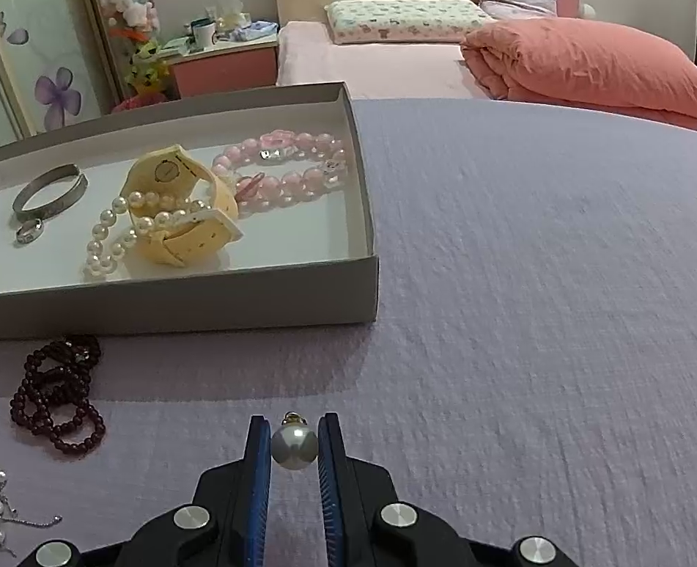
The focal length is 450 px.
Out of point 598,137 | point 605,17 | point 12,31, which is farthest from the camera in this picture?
point 605,17

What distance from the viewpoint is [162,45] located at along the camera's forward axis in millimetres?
1797

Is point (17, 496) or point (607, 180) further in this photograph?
point (607, 180)

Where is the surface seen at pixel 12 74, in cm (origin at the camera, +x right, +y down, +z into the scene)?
(-111.9, -75.8, 111.6)

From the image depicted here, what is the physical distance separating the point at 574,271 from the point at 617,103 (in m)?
1.04

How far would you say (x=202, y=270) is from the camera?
213 millimetres

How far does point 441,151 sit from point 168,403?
237 mm

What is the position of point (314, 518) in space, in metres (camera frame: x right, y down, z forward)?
(-0.010, 0.075, 0.130)

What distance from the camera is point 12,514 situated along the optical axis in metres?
0.12

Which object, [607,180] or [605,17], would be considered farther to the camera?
[605,17]

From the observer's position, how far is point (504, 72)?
111.4 cm

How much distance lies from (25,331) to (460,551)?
212mm

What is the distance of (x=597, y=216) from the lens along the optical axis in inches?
9.74

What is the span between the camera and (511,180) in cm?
27.4

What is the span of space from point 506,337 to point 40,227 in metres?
0.29

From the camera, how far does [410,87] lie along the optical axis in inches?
47.72

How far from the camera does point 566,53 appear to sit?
3.017 ft
